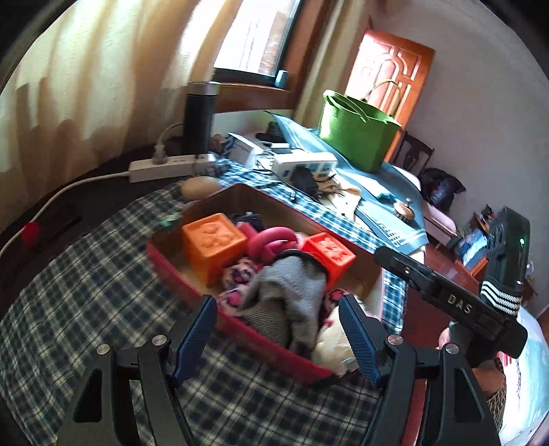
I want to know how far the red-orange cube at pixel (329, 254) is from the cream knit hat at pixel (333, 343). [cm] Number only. 11.7
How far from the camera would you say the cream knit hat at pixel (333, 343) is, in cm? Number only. 14.6
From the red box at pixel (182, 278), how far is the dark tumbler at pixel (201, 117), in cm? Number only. 35.8
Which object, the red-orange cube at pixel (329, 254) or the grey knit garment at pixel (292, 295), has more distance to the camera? red-orange cube
